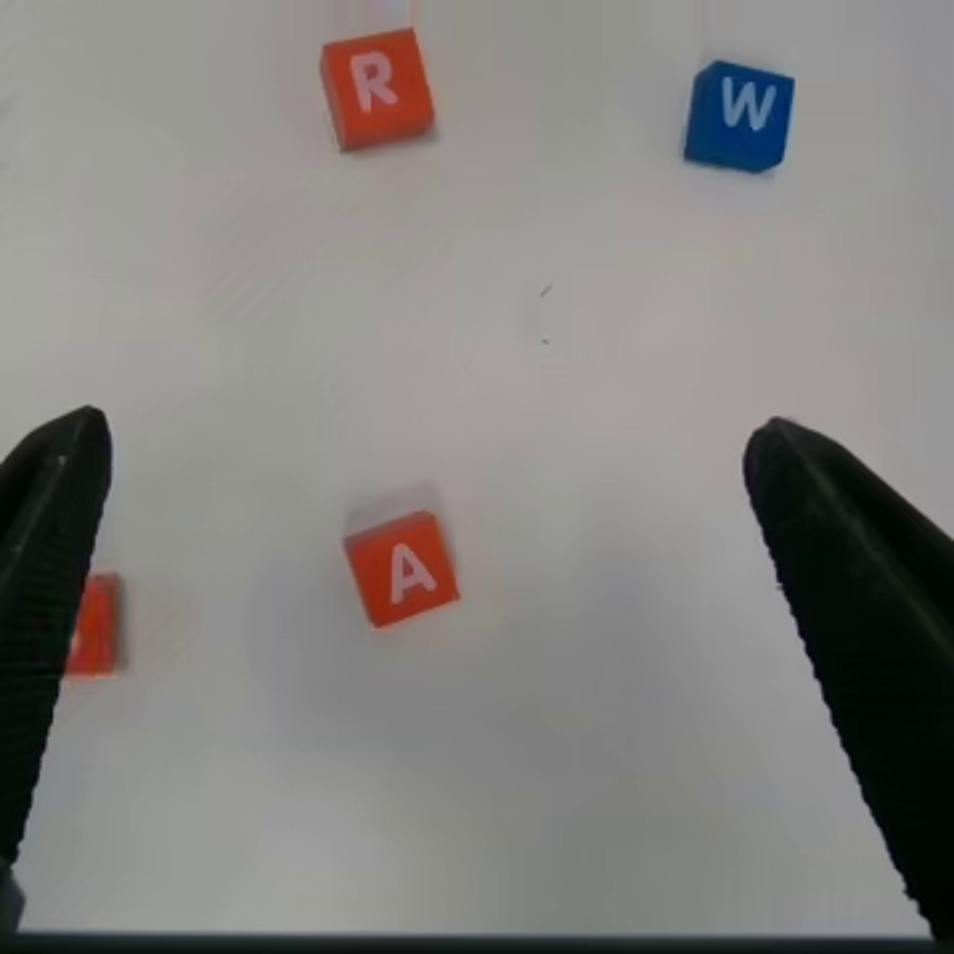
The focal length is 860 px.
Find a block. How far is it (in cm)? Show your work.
Location: (374, 64)
Opposite edges: (327, 100), (425, 78)
Size in the image = √((425 − 327)² + (100 − 78)²) = 100 px
Actual size ≈ 3.1 cm
Distance = focal length × actual size / size in the image = 860 × 3.1 / 100 = 26.7 cm
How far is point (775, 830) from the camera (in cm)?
31.5
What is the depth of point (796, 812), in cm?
31.6
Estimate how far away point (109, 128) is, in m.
0.269
